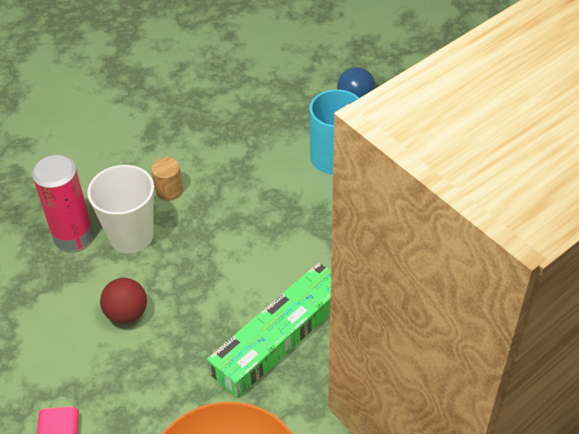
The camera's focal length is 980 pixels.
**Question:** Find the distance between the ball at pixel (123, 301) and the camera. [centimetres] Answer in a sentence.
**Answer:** The camera is 116.6 centimeters from the ball at pixel (123, 301).

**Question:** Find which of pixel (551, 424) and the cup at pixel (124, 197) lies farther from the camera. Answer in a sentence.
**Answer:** It's the cup at pixel (124, 197).

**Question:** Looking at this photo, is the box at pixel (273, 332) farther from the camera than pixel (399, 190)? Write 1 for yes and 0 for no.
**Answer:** 1

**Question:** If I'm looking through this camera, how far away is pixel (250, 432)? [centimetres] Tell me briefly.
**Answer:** 109.4 centimeters or so.

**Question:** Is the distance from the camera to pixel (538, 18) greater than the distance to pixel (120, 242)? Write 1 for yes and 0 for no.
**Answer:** 0

